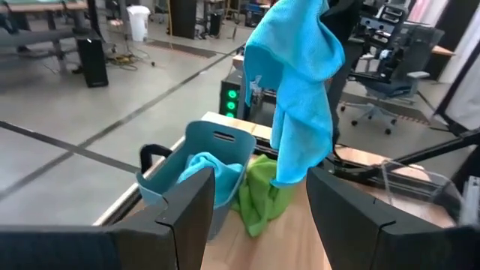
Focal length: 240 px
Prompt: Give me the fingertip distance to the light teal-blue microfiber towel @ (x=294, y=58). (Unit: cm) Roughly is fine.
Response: 24 centimetres away.

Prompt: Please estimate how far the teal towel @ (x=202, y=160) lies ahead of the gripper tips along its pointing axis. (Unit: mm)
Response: The teal towel @ (x=202, y=160) is 381 millimetres ahead.

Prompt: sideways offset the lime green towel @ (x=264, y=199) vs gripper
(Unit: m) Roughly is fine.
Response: 0.04 metres right, roughly.

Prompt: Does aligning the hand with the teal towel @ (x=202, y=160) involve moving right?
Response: Nope.

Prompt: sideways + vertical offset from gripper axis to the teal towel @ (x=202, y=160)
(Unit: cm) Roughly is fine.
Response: Move the gripper 10 centimetres left and 17 centimetres down.

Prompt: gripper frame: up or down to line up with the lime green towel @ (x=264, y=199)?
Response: You'd move down.

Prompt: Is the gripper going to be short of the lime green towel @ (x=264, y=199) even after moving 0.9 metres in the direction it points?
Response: Nope.

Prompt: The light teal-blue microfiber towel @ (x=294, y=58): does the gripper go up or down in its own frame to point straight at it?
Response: The gripper should go up.

